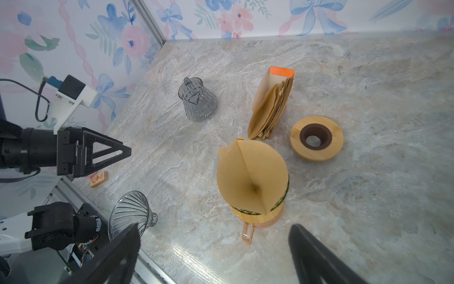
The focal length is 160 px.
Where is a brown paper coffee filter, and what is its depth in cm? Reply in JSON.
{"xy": [253, 173], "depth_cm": 26.5}
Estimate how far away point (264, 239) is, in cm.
32.3
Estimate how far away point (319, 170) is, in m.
0.340
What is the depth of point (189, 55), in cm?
68.5
